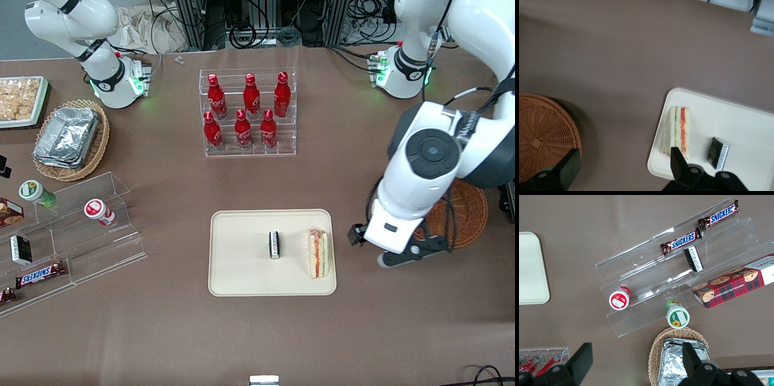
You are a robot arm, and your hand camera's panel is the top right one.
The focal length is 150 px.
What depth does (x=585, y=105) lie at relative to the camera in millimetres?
454

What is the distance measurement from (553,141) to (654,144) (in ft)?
0.967

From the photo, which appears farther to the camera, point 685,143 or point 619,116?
point 619,116

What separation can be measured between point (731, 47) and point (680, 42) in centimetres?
14.4

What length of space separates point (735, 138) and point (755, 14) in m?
0.356

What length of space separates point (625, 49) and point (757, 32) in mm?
374

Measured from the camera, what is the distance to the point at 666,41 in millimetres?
439

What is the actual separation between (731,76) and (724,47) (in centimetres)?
8.3

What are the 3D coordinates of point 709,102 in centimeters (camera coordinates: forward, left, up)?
(44.4, -17.9, -1.5)

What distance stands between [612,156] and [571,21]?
41.3 cm

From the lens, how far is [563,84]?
45.1 cm

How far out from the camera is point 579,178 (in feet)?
1.533

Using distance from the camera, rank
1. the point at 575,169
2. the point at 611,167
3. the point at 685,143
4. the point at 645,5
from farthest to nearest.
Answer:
the point at 611,167 > the point at 645,5 > the point at 685,143 > the point at 575,169

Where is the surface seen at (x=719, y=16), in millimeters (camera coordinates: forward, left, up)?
(431, -202, 228)

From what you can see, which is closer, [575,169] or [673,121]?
[575,169]

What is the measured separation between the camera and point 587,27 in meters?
0.441

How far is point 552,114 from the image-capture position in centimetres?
44.2

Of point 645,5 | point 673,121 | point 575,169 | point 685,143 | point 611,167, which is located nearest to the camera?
point 575,169

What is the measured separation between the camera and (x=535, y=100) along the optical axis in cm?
40.3

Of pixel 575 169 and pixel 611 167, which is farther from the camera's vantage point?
pixel 611 167

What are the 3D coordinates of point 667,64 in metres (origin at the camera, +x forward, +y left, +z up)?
(0.442, -0.058, 0.096)

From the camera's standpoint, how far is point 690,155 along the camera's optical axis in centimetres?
45.4

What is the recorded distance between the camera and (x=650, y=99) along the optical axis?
1.474 feet
